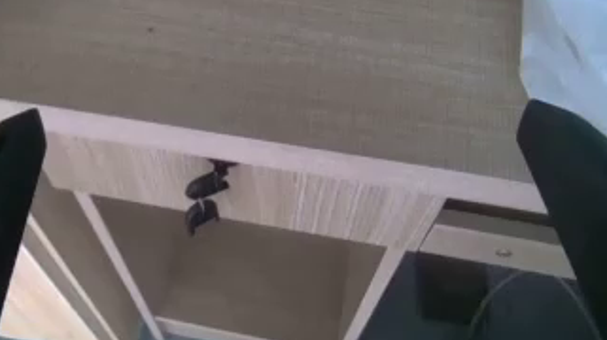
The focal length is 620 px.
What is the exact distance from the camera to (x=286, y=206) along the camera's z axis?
45.0 cm

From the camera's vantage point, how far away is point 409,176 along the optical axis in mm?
358

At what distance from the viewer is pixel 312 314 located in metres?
0.905

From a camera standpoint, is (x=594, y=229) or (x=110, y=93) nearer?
(x=594, y=229)

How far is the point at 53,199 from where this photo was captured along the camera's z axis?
55.1 centimetres

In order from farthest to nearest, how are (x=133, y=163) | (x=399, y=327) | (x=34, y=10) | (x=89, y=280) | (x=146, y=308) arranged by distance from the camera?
(x=399, y=327) > (x=146, y=308) > (x=89, y=280) > (x=133, y=163) > (x=34, y=10)

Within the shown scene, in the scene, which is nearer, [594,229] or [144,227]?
[594,229]

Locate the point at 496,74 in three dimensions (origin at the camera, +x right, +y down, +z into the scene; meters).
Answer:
(0.114, -0.057, 0.387)

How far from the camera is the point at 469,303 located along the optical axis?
1.050 metres

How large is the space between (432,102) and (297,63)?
0.082 metres

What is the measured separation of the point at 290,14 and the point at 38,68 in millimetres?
163

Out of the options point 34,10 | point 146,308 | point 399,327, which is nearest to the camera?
point 34,10

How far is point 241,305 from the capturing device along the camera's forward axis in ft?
2.963

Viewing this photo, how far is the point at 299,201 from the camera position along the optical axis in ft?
1.438

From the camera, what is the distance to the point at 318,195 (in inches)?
16.77

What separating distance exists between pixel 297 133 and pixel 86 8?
0.166m

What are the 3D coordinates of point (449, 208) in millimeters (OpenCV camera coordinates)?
(98, 26, 442)

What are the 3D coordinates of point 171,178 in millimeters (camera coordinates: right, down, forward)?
(-94, 6, 432)

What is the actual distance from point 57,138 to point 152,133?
9.6 cm

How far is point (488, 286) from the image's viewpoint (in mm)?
1066

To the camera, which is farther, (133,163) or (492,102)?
(133,163)

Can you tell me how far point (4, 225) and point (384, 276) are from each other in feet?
1.644

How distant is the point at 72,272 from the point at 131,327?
299 mm
